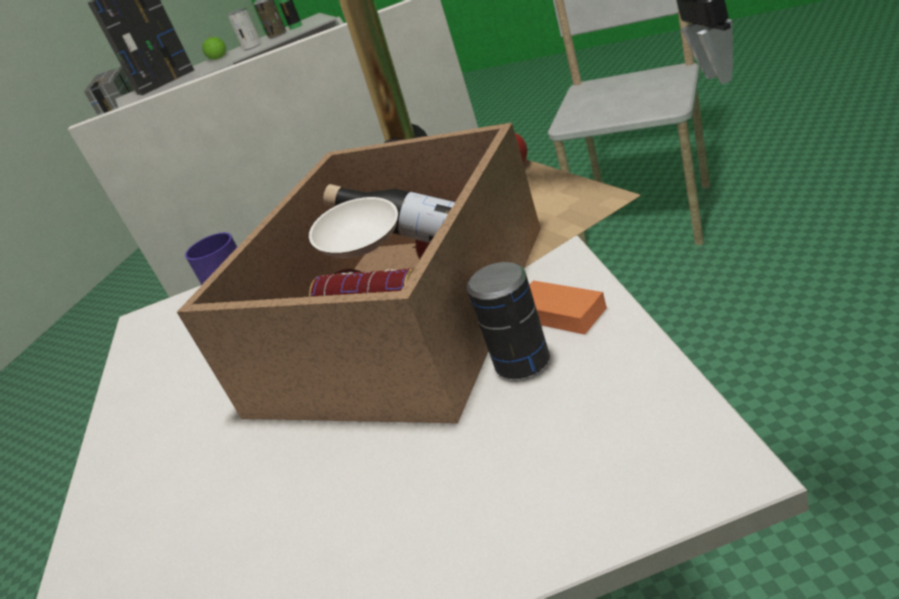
sensor-to-can at (x=508, y=320) distance ... 80.7 cm
depth reading for the spot at (x=853, y=408) ... 174.8 cm
which farther the box at (x=567, y=306) or the spot at (x=372, y=19) ... The spot at (x=372, y=19)
distance from camera to the bowl at (x=354, y=227) ... 101.1 cm
distance from the box at (x=567, y=306) to the spot at (x=362, y=59) ... 49.0 cm
straight-line distance the can at (x=508, y=320) to the spot at (x=853, y=408) ... 129.9 cm
